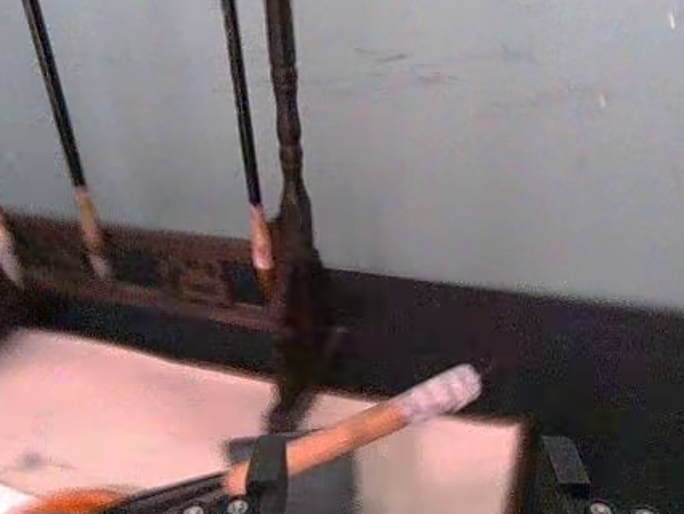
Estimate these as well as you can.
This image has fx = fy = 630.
Estimate how far from the lens the brush at pixel (x=333, y=439) is. Answer in m. If it isn't there, say "can't see it".
Answer: 0.256
What is the distance between the camera and pixel (x=379, y=185), in m?
Answer: 0.508
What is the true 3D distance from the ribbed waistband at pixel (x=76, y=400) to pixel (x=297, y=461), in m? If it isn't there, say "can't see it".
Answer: can't see it
